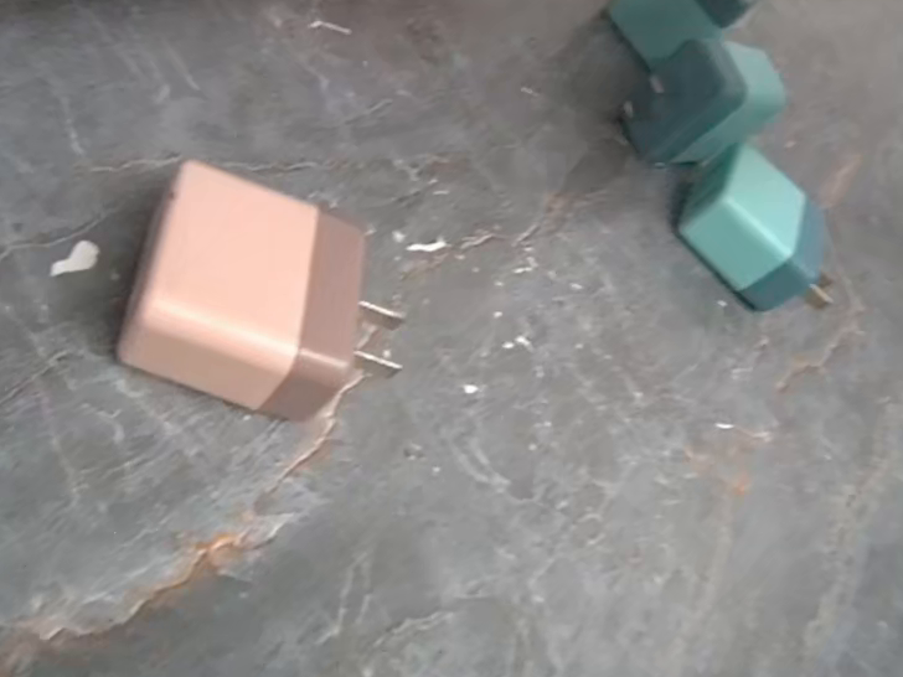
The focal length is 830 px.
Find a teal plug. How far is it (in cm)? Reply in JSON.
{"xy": [754, 226], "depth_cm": 29.0}
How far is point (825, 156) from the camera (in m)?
0.402
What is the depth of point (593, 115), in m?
0.313
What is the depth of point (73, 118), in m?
0.197
